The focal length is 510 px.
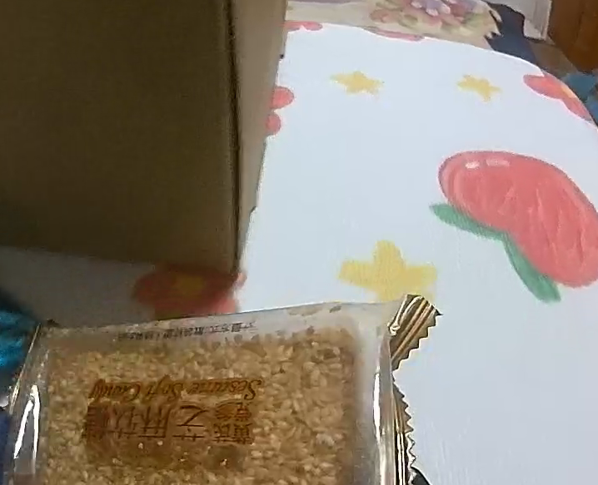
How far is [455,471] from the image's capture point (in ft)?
0.410

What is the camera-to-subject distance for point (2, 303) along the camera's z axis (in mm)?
132

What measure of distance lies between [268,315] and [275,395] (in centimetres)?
1.7

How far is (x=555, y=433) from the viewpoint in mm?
134

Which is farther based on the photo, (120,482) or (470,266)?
(470,266)

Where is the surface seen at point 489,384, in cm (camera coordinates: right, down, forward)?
(5.9, 4.1, 14.4)

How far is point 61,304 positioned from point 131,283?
0.023 metres

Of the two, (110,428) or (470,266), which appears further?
(470,266)

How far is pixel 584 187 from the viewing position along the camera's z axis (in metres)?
0.215

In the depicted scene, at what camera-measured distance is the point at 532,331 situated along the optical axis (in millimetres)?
159

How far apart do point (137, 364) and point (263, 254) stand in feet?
0.251

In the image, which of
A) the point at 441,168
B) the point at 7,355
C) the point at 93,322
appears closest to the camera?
the point at 7,355

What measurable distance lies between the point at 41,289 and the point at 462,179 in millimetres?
168

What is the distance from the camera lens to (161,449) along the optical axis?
0.087m

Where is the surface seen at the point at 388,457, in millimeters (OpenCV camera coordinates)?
(17, 35, 81)

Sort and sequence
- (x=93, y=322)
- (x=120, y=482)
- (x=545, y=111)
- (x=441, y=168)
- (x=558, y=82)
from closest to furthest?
1. (x=120, y=482)
2. (x=93, y=322)
3. (x=441, y=168)
4. (x=545, y=111)
5. (x=558, y=82)

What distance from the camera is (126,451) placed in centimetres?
8.8

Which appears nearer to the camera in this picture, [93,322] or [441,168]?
[93,322]

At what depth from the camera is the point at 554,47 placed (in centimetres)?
169.6

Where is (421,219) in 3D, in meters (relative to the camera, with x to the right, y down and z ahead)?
(0.046, -0.009, 0.189)

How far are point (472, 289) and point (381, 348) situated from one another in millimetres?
88

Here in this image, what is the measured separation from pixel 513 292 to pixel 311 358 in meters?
0.106

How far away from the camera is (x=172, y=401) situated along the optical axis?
0.092 metres
